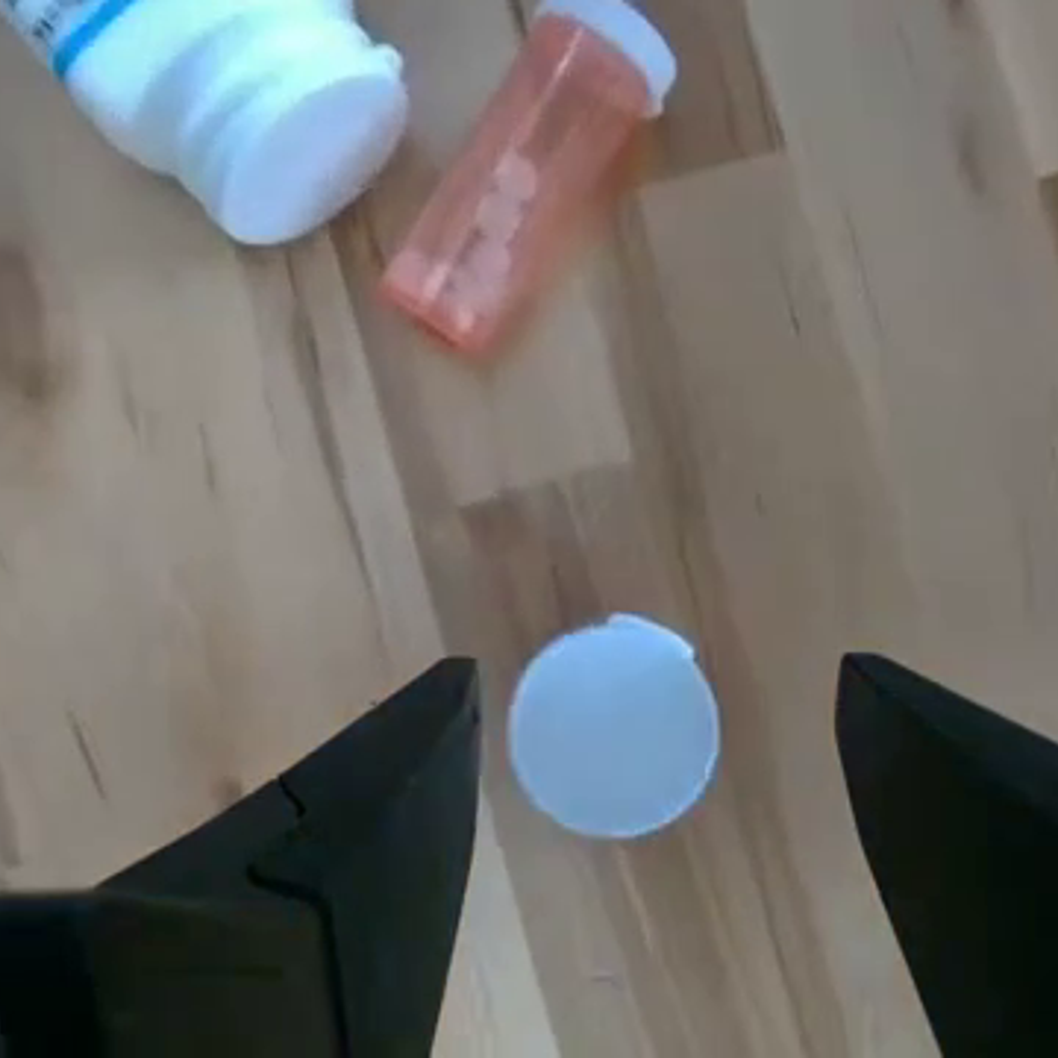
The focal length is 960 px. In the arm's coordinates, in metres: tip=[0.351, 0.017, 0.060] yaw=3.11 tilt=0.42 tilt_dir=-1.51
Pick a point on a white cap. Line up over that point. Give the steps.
White cap: at (612, 736)
Spot straight below the gripper: (672, 685)
Error right in the picture ≈ -0.007 m
Error up in the picture ≈ -0.006 m
Picture right, in the arm's axes = (cos(yaw), sin(yaw)) = (cos(3.11), sin(3.11)) = (-1.000, 0.032)
Picture up, in the arm's axes = (-sin(yaw), cos(yaw)) = (-0.032, -1.000)
Move = error right × picture right + error up × picture up = -0.007 × (-1.000, 0.032) + (-0.006) × (-0.032, -1.000) = (0.007, 0.006) m
New position = tip + move = (0.351, 0.017) + (0.007, 0.006) = (0.358, 0.023) m
Length of the move = √(0.007² + 0.006²) = 0.009 m
Lined up before the move (within 0.02 m)? 0.009 < 0.02, so yes
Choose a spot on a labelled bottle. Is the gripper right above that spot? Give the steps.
Labelled bottle: at (586, 83)
Spot straight below the gripper: (672, 685)
Error right in the picture ≈ -0.012 m
Error up in the picture ≈ 0.099 m
Picture right, in the arm's axes = (cos(yaw), sin(yaw)) = (cos(3.11), sin(3.11)) = (-1.000, 0.032)
Picture up, in the arm's axes = (-sin(yaw), cos(yaw)) = (-0.032, -1.000)
Move = error right × picture right + error up × picture up = -0.012 × (-1.000, 0.032) + 0.099 × (-0.032, -1.000) = (0.009, -0.099) m
New position = tip + move = (0.351, 0.017) + (0.009, -0.099) = (0.360, -0.082) m
Length of the move = √(0.009² + (-0.099)²) = 0.099 m
Lined up (within 0.02 m)? 0.099 ≥ 0.02, so no
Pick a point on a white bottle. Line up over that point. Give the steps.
White bottle: at (242, 89)
Spot straight below the gripper: (672, 685)
Error right in the picture ≈ -0.064 m
Error up in the picture ≈ 0.088 m
Picture right, in the arm's axes = (cos(yaw), sin(yaw)) = (cos(3.11), sin(3.11)) = (-1.000, 0.032)
Picture up, in the arm's axes = (-sin(yaw), cos(yaw)) = (-0.032, -1.000)
Move = error right × picture right + error up × picture up = -0.064 × (-1.000, 0.032) + 0.088 × (-0.032, -1.000) = (0.061, -0.090) m
New position = tip + move = (0.351, 0.017) + (0.061, -0.090) = (0.412, -0.073) m
Length of the move = √(0.061² + (-0.090)²) = 0.109 m
Lined up before the move (within 0.02 m)? 0.109 ≥ 0.02, so no
